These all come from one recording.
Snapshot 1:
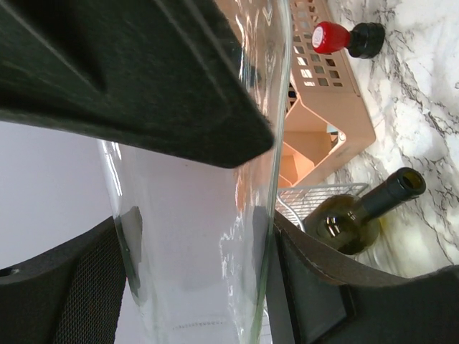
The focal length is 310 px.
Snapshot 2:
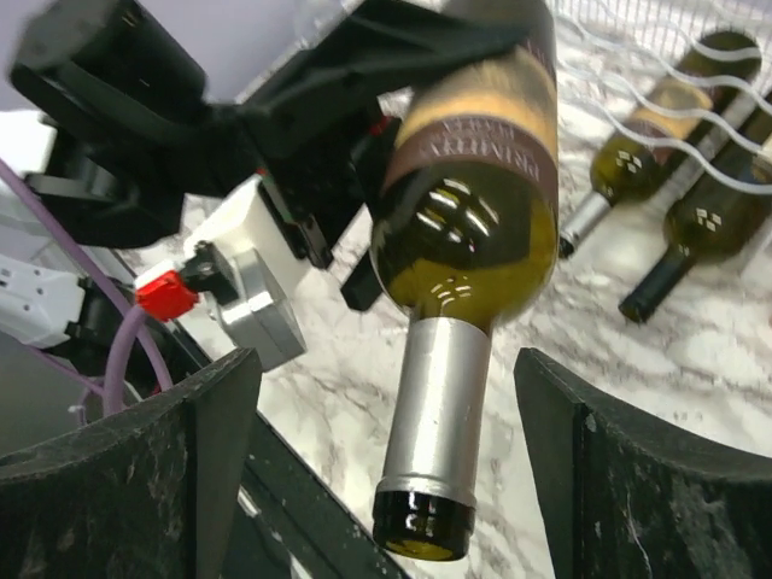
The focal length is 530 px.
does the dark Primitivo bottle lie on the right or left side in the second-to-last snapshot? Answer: Right.
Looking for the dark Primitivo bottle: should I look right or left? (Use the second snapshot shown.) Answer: Right.
